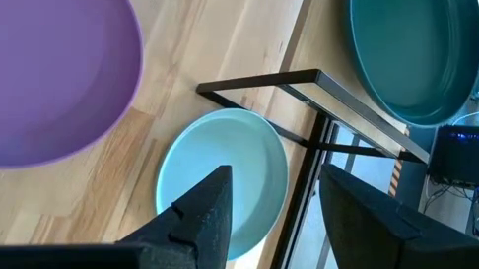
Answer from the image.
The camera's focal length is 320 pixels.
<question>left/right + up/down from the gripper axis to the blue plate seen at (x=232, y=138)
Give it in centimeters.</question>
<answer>left by 3.4, down by 10.2</answer>
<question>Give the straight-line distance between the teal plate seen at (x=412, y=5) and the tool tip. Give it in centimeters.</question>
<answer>31.2</answer>
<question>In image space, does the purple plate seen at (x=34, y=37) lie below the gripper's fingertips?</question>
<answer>no</answer>
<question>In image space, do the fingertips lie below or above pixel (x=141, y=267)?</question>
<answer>above</answer>
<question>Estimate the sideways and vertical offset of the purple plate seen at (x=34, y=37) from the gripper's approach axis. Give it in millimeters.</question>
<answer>left by 196, up by 29</answer>
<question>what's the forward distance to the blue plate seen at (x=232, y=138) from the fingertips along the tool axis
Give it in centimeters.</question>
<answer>27.3</answer>
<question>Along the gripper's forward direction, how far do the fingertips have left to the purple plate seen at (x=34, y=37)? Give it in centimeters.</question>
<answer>18.5</answer>
